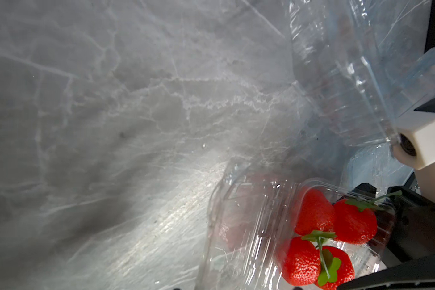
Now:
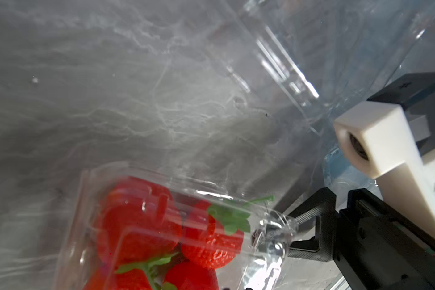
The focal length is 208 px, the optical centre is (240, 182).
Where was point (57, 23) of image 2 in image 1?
[217, 106]
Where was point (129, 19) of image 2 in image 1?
[252, 94]
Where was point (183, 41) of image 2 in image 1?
[277, 100]
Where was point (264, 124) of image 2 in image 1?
[316, 146]
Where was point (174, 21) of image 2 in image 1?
[273, 89]
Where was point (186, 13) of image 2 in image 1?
[279, 82]
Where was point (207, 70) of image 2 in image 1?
[288, 116]
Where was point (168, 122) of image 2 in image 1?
[265, 157]
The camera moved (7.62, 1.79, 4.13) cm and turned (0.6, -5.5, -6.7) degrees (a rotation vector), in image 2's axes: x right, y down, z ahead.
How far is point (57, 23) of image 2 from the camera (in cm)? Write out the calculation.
Same point in image 1: (217, 106)
Lens distortion: small, but non-square pixels can throw off triangulation
Estimated depth: about 8.2 cm
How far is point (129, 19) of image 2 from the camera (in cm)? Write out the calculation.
Same point in image 1: (252, 94)
Lens distortion: small, but non-square pixels can throw off triangulation
Estimated depth: about 9.3 cm
